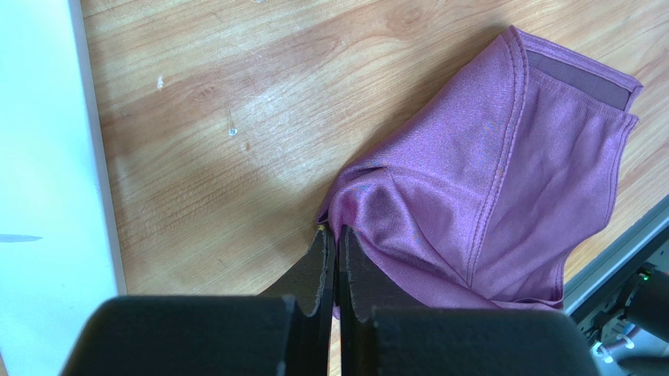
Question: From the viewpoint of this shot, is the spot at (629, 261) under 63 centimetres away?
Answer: yes

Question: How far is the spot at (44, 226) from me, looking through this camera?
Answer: 9 centimetres

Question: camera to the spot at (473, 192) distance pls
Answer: 18 centimetres

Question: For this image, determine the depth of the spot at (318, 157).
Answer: 14 centimetres

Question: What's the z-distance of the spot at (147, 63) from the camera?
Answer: 10 centimetres

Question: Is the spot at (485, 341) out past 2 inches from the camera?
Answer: no

